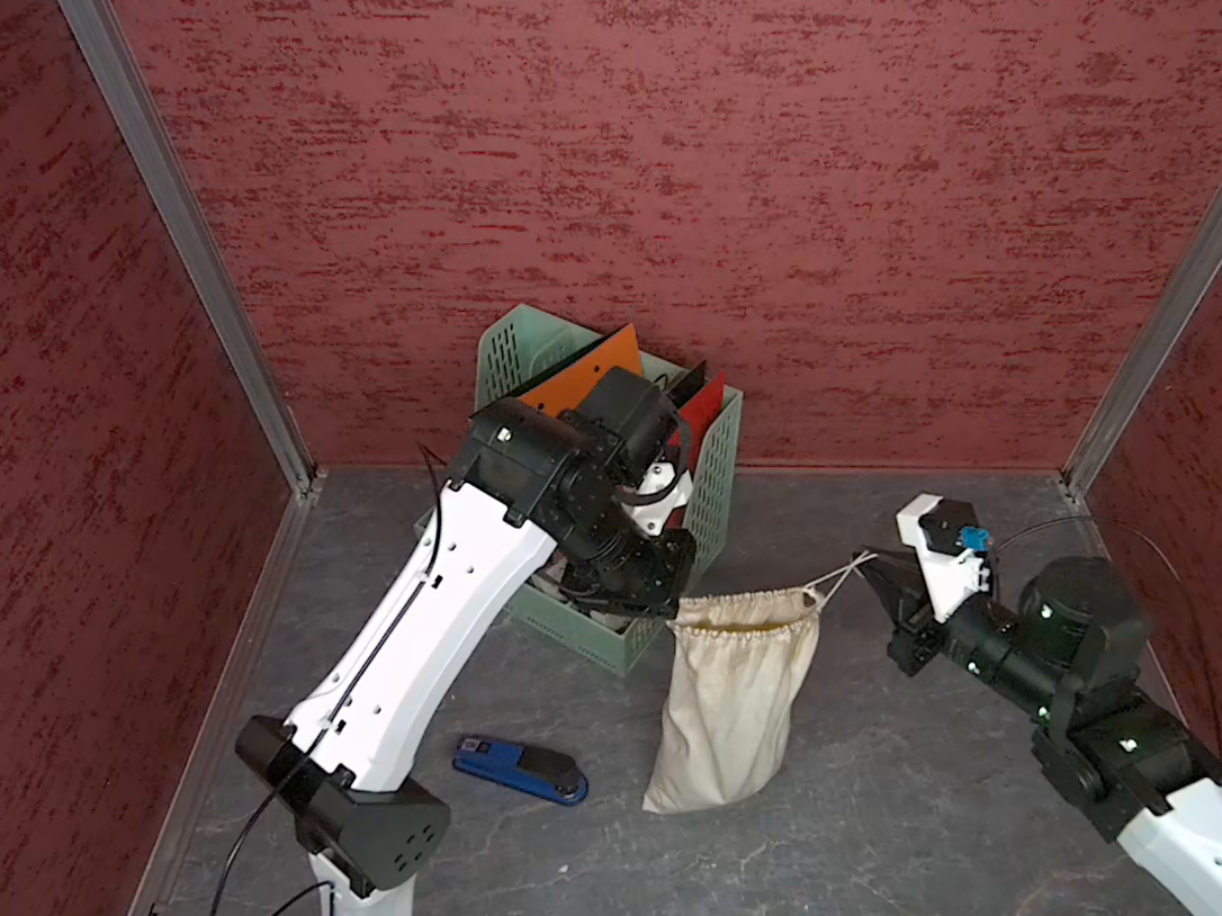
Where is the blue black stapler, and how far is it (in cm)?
(559, 777), 88.9 cm
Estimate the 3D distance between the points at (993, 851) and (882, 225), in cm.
71.9
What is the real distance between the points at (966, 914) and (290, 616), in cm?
88.1
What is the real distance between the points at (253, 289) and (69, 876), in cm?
69.1
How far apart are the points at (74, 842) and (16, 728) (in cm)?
15.0
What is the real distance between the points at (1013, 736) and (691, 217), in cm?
72.0
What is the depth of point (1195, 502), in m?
1.023
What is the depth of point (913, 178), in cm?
91.6
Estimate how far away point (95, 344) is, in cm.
81.6
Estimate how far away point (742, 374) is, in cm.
113.2
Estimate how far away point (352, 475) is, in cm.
123.7
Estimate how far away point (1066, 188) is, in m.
0.927
